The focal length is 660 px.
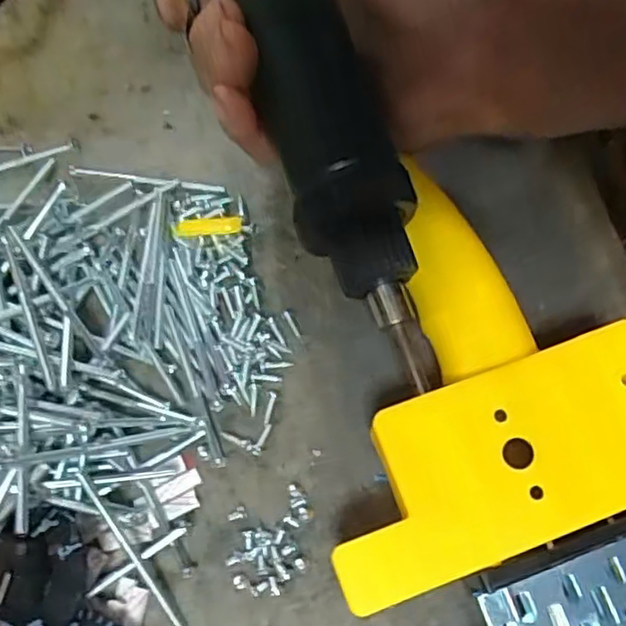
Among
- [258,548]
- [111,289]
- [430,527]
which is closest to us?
[430,527]

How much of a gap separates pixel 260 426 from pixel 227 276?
69 mm

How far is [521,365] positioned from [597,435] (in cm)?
3.4

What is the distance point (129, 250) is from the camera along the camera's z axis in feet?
0.982

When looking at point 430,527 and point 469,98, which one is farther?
point 469,98

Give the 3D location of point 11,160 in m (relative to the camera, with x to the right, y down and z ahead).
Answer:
(-0.136, -0.067, 0.328)

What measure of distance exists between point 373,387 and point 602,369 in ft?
0.291

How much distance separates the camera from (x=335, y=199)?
0.220 m

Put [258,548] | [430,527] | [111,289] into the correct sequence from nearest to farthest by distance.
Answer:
[430,527], [258,548], [111,289]

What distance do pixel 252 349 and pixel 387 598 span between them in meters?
0.120

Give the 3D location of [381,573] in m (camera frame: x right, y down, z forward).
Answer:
(0.021, 0.081, 0.196)

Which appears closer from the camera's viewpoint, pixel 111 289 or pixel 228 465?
pixel 228 465

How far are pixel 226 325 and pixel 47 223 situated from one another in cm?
8.5

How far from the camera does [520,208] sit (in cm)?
29.6

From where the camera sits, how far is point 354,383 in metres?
0.267

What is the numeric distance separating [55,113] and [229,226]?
107 mm

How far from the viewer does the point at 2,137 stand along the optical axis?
1.102 feet

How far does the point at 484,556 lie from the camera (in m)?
0.196

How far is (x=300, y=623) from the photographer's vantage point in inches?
9.17

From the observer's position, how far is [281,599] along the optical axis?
23.6 centimetres

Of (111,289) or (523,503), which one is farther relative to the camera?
(111,289)

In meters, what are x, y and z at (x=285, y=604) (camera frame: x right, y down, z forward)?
(-0.010, 0.109, 0.236)

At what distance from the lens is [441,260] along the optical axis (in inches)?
9.62
